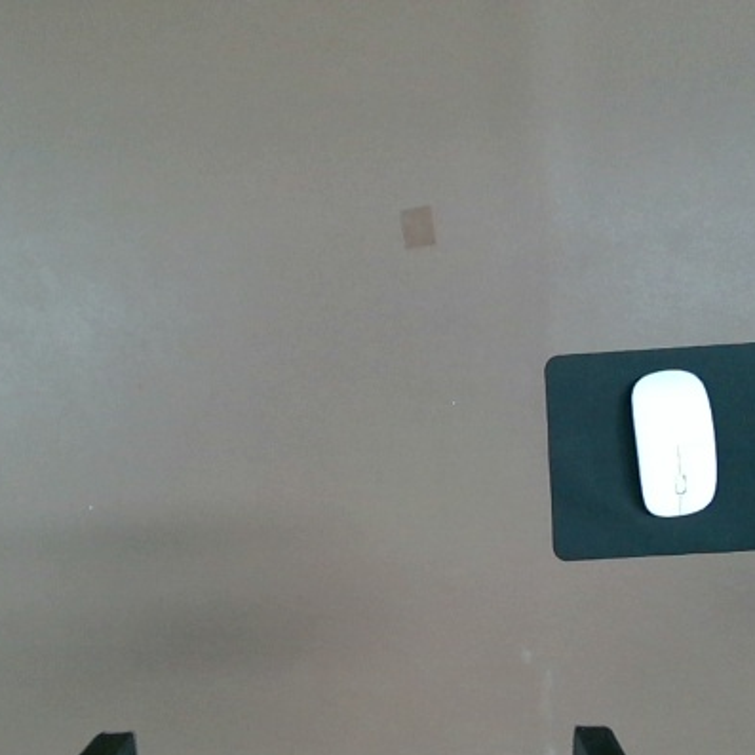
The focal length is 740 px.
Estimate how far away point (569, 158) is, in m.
0.55
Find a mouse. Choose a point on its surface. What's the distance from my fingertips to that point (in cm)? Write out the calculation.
Where the fingertips would meet: at (359, 743), depth ≈ 16.4 cm
Mouse: at (672, 407), depth ≈ 55.4 cm
Ahead = object depth - fingertip depth = 55.4 - 16.4 = 39.0 cm
Right of the fingertips ≈ 21.1 cm
Down from the fingertips ≈ -10.5 cm
Straight-line distance = √(ahead² + right² + down²) = √(39.0² + 21.1² + (-10.5)²) = 45.6 cm
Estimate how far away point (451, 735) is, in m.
0.61
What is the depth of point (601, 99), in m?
0.54
